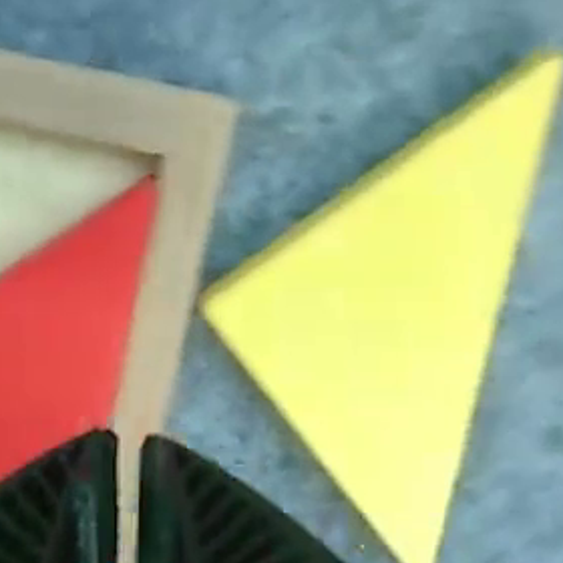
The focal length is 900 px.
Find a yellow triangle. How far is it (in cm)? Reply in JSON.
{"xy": [397, 340], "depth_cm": 15.0}
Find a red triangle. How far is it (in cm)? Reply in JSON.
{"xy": [5, 370], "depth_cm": 15.2}
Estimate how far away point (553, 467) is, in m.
0.164
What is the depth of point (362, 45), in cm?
14.4
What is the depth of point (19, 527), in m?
0.101
